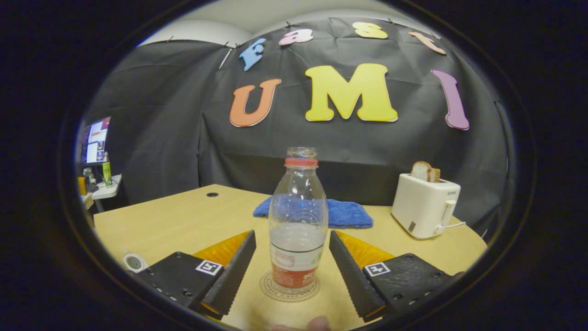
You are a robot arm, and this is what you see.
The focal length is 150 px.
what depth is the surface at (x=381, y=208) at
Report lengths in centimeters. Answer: 45 cm
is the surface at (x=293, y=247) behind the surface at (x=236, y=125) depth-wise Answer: No
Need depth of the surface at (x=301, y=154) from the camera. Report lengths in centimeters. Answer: 13 cm
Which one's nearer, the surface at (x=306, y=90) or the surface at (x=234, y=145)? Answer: The surface at (x=306, y=90)
